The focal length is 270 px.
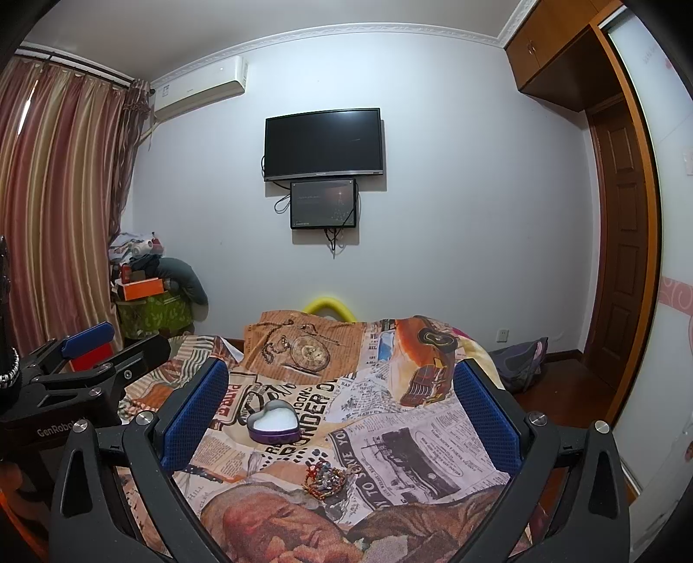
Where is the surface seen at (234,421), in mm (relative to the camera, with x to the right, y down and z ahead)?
(-209, 272, 462)

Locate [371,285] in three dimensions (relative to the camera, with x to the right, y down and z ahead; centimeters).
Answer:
(21.0, -0.4, 165.8)

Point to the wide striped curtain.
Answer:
(55, 208)

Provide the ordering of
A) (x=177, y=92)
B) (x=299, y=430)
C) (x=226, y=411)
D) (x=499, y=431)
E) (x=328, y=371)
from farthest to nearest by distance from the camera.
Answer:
(x=177, y=92), (x=328, y=371), (x=226, y=411), (x=299, y=430), (x=499, y=431)

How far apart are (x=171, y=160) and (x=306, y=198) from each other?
1250 millimetres

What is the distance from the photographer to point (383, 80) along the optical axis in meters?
1.377

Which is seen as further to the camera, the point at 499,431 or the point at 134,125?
the point at 134,125

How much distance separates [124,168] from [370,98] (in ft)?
6.643

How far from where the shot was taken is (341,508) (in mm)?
235

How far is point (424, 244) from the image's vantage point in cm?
156.4

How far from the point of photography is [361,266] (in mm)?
1642

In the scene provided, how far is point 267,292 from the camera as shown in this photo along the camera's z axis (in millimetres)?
1755

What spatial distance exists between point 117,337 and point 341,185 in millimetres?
1857

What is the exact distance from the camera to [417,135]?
56.44 inches

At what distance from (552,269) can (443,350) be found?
1.414 metres

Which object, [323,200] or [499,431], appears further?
[323,200]

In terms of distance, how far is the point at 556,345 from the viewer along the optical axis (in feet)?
5.093

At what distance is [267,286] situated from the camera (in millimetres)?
1747
